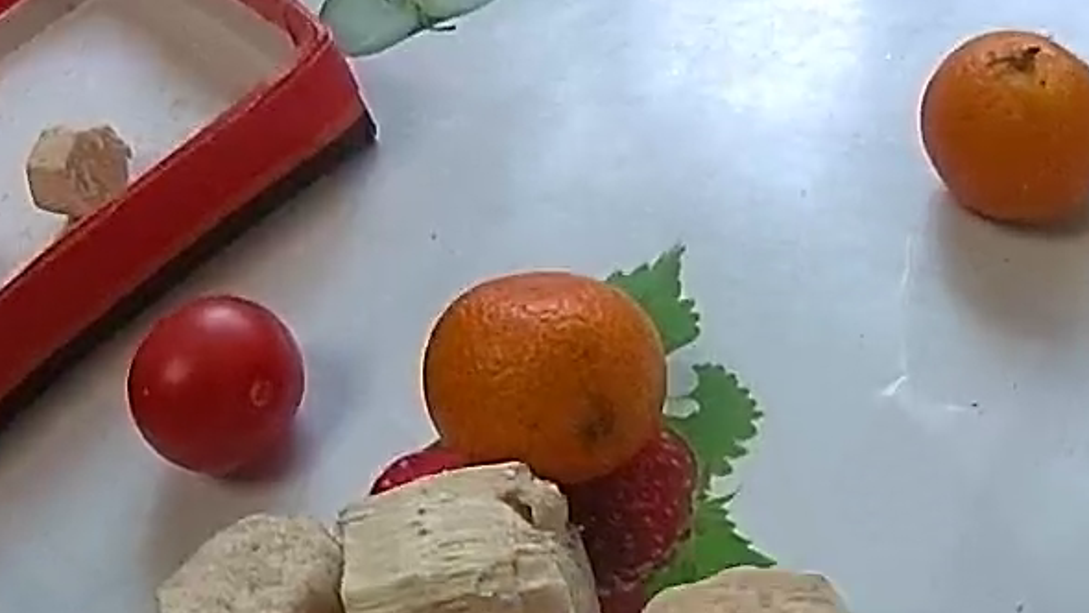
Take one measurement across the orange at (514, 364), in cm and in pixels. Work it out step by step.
Physical span ≈ 3.6 cm
Endpoints: (429, 340), (660, 406)
Apparent span = sqrt((660 - 429)^2 + (406 - 340)^2) = 240 px
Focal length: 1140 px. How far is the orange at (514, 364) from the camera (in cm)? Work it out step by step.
Depth = focal length * physical span / apparent span = 1140 * 3.6 / 240 = 17.1 cm
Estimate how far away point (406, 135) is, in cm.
24.9
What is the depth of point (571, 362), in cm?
16.0
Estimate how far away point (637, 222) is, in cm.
21.5
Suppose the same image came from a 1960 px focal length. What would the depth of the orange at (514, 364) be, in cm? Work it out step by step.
Depth = focal length * physical span / apparent span = 1960 * 3.6 / 240 = 29.4 cm
